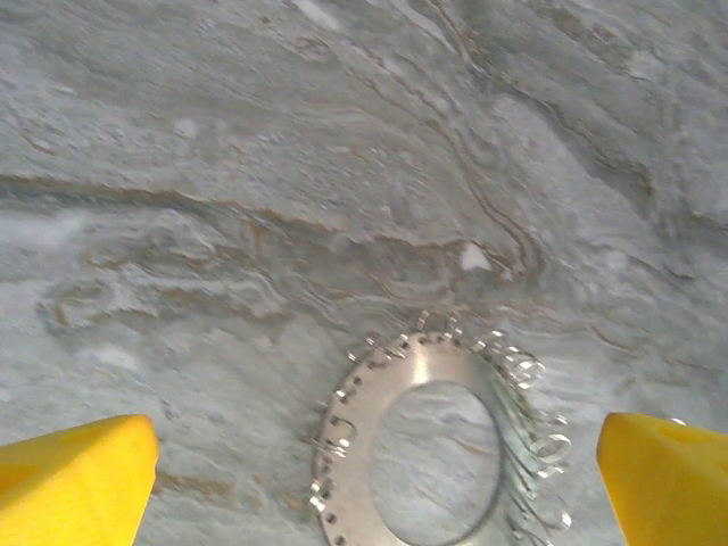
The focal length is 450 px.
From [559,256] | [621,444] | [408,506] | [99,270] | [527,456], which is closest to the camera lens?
[621,444]

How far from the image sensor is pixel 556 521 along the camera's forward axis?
0.265 metres

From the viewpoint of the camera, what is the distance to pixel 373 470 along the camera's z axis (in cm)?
22.7

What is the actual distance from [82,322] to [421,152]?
0.669 feet

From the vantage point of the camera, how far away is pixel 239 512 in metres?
0.198

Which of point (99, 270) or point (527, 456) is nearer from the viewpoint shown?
point (99, 270)

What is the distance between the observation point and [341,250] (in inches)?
9.62

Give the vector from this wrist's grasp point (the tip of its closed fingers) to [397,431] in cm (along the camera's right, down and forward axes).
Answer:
(1.4, 4.9, 14.3)

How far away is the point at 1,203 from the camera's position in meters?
0.185

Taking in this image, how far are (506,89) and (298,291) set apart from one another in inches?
8.63

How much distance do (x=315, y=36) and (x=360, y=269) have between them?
143 millimetres

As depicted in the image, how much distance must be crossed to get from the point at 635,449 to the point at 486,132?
0.857 ft

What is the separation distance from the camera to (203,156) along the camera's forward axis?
224mm

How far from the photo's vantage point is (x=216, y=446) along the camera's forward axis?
200 mm

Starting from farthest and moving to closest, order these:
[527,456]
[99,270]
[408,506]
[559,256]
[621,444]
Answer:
[559,256] → [527,456] → [408,506] → [99,270] → [621,444]

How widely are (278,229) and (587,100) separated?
0.283m

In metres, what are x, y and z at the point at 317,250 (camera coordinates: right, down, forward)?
(-0.028, -0.012, 0.239)

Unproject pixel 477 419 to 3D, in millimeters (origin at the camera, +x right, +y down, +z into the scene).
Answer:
(62, 84, 257)

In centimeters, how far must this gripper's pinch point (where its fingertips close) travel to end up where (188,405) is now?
13.6

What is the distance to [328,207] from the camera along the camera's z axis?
246mm

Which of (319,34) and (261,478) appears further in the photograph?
(319,34)

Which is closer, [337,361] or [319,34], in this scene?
[337,361]

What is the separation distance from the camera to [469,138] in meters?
0.298

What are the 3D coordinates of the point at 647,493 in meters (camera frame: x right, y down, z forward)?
(0.049, 0.039, 0.078)

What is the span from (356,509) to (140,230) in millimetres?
169

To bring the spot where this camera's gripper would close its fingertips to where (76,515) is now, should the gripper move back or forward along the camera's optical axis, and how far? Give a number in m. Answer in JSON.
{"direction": "back", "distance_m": 0.022}

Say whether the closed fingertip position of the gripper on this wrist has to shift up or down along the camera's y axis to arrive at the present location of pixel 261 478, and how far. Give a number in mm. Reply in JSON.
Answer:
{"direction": "down", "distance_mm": 59}
